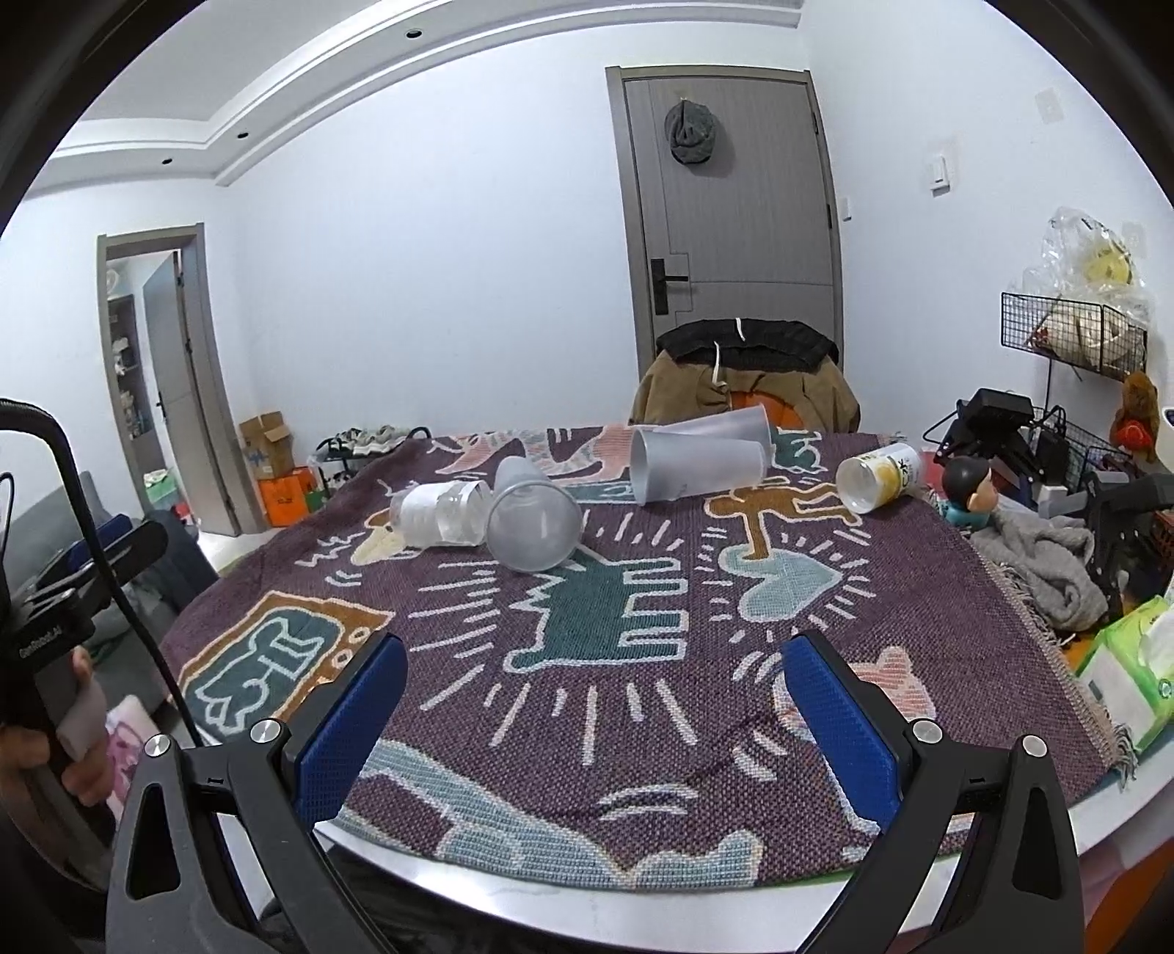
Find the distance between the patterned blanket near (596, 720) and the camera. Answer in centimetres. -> ~25.1 cm
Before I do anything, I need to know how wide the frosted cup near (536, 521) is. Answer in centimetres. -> ~8.2 cm
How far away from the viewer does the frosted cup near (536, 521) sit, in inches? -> ~15.4 in
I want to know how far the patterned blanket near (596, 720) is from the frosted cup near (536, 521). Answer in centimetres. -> ~18.9 cm
